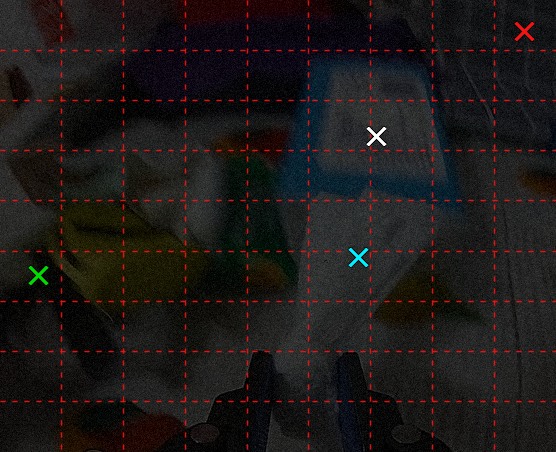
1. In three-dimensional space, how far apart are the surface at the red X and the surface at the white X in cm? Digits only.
30.2
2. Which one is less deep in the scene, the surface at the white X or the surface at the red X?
surface at the white X
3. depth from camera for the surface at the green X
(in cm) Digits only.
19.1
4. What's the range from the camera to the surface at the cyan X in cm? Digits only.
11.9
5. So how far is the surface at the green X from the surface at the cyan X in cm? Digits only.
18.9
